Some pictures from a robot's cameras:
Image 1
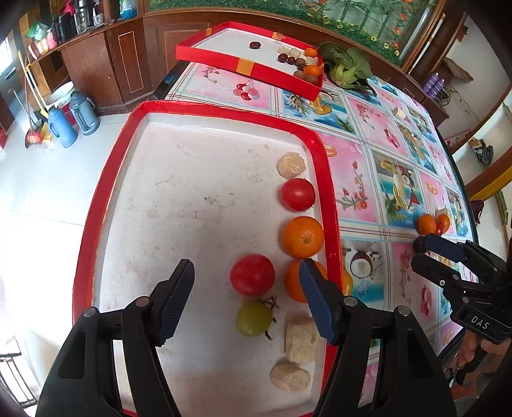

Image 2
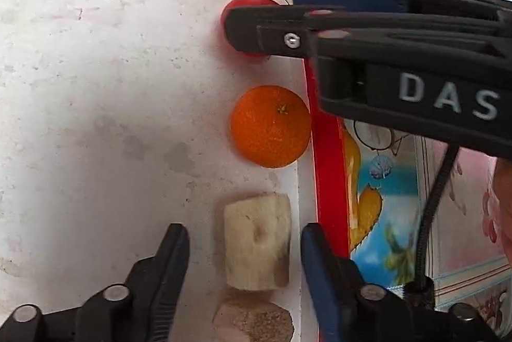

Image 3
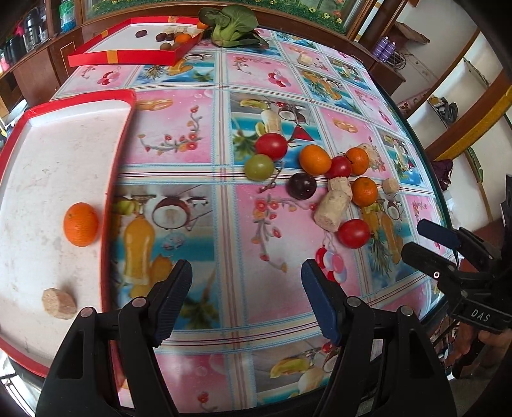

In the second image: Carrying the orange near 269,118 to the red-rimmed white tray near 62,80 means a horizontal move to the left in the frame.
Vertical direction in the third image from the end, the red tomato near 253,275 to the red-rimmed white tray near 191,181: up.
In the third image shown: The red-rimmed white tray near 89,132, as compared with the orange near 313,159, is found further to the left in the image.
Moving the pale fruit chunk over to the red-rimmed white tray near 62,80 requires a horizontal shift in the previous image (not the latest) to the left.
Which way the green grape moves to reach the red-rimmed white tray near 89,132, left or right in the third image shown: left.
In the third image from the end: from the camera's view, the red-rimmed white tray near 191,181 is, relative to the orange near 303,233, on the left.
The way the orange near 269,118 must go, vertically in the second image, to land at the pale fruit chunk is down.
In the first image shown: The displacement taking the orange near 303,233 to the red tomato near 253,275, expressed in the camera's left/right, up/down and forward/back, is 1.6in left, 1.1in down and 0.7in back.
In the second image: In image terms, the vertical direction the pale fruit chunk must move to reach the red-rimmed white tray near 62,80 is up.
